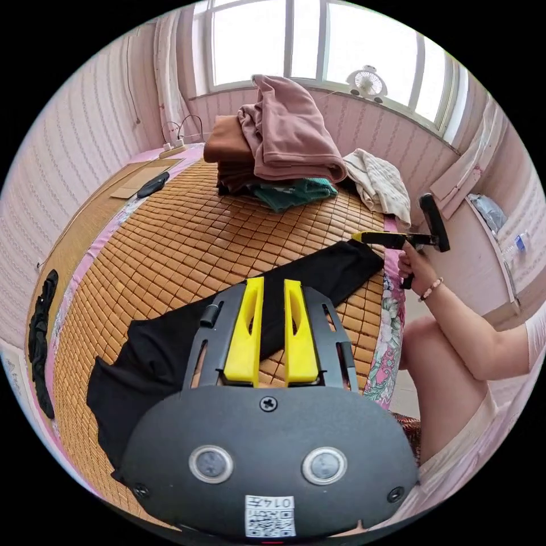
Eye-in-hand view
Please report the distance between the lens and pixel (314, 277). I need it in centimetres.
Answer: 31.2 centimetres
Could you check if pixel (290, 230) is closer to the camera than 50 centimetres? Answer yes or no.
Answer: Yes
Is it the case that pixel (416, 241) lies farther from the camera than pixel (398, 226)? Answer yes or no.
Answer: No
Depth reading at pixel (361, 359), in centimetres?
Answer: 24.2 centimetres
dist pixel (173, 350) to pixel (314, 277), in centimetres?
Answer: 30.6 centimetres
which is deeper pixel (173, 350) or pixel (182, 169)
Answer: Pixel (182, 169)
